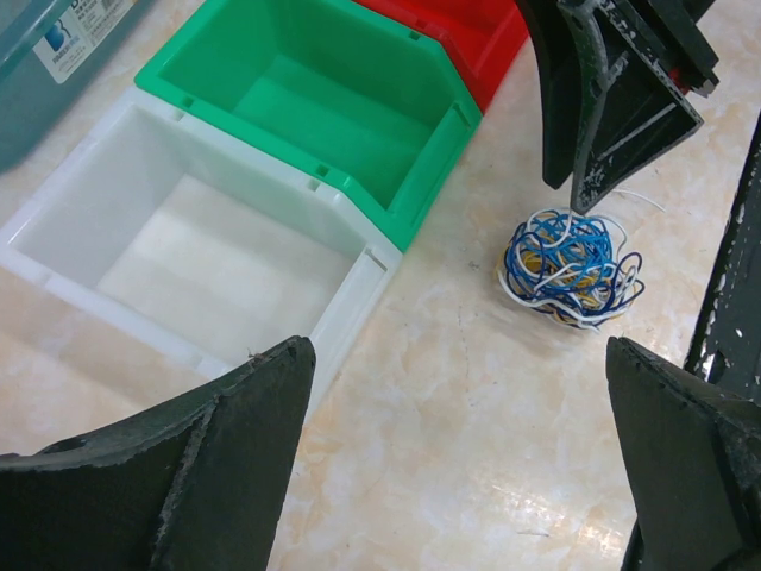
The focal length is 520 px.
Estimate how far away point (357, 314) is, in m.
0.313
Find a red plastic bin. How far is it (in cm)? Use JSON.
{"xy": [482, 60], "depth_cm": 36.2}
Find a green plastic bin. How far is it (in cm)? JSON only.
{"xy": [325, 83], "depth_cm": 39.5}
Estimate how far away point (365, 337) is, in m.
0.344
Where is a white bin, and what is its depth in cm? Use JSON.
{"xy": [220, 255], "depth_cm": 34.8}
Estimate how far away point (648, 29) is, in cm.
22.6
